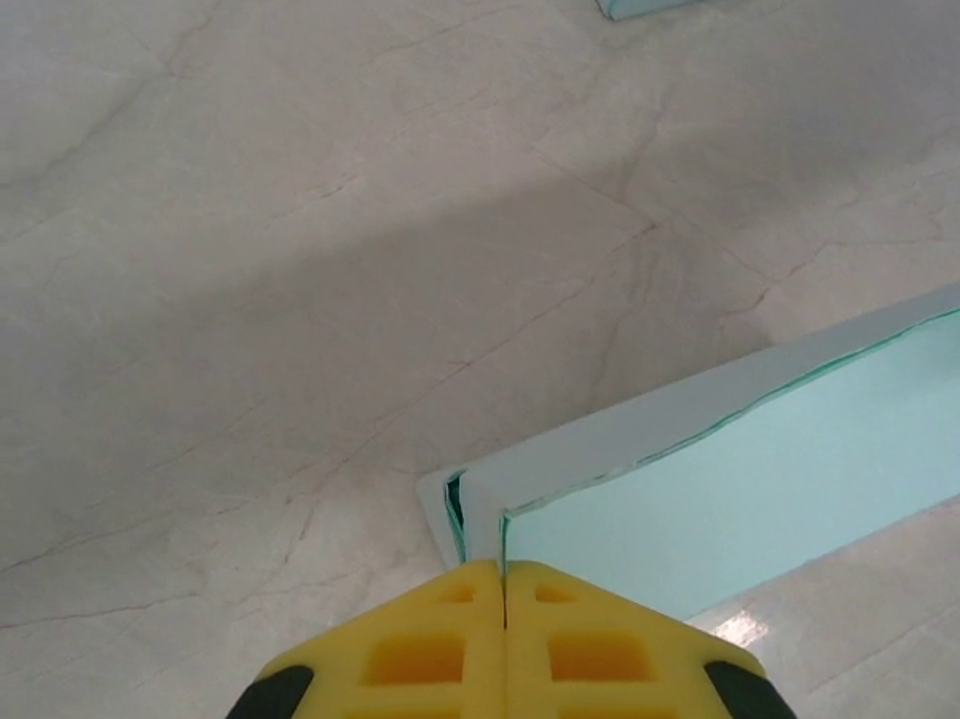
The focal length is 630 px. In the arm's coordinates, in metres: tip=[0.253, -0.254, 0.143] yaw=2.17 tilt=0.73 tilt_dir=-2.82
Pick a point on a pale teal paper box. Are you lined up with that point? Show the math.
Pale teal paper box: pixel (643, 0)
Where the gripper would land if lowered vertically: (417, 553)
Gap right in the picture ~ 0.087 m
Gap up in the picture ~ 0.221 m
Picture right, in the arm's axes = (cos(yaw), sin(yaw)) = (cos(2.17), sin(2.17)) = (-0.564, 0.826)
Picture up, in the arm's axes = (-sin(yaw), cos(yaw)) = (-0.826, -0.564)
Move = gap right * picture right + gap up * picture up = 0.087 * (-0.564, 0.826) + 0.221 * (-0.826, -0.564) = (-0.232, -0.053) m
New position = tip + move = (0.253, -0.254) + (-0.232, -0.053) = (0.021, -0.307) m
Distance to move = sqrt((-0.232)**2 + (-0.053)**2) = 0.238 m
Lined up (within 0.02 m)? 0.238 >= 0.02, so no
